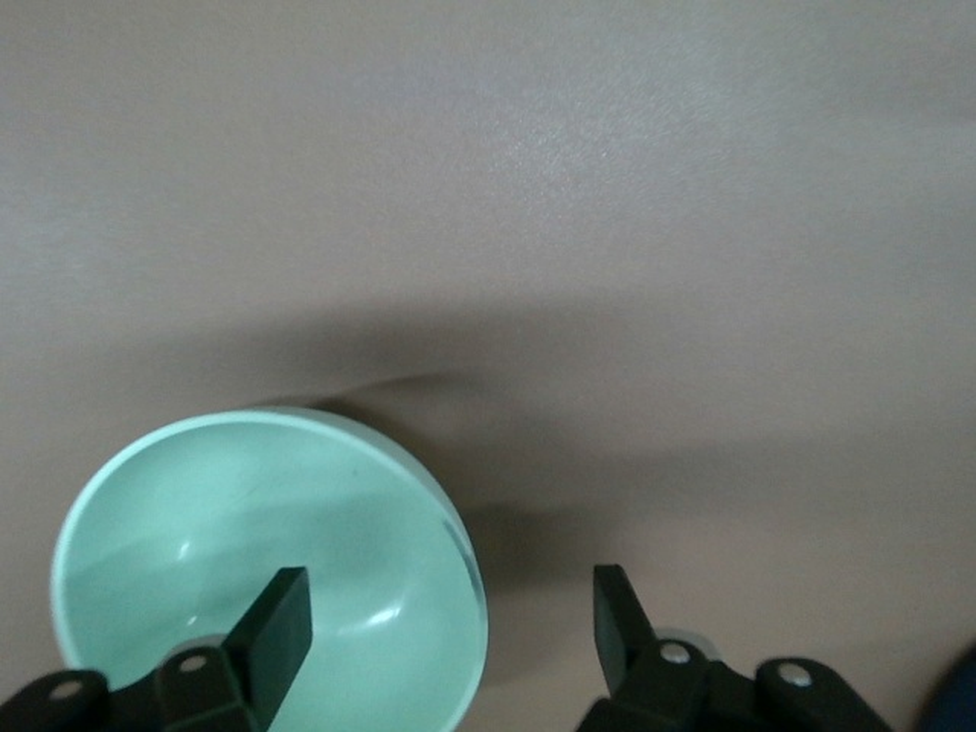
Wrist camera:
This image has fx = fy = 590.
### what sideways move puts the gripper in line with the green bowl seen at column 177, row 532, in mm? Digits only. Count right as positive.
-103

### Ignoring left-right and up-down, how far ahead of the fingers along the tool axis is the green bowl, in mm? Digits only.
50

